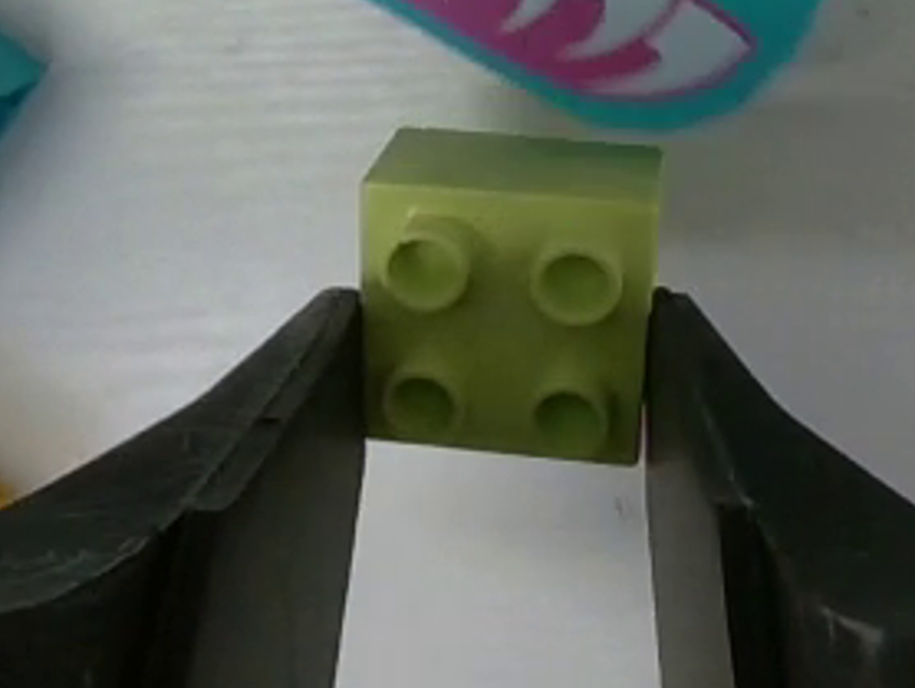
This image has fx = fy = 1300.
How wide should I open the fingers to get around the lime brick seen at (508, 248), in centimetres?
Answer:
From the image, the width of the lime brick seen at (508, 248) is estimated at 3.0 centimetres.
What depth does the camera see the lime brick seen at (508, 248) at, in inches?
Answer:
In this image, the depth of the lime brick seen at (508, 248) is roughly 5.3 inches.
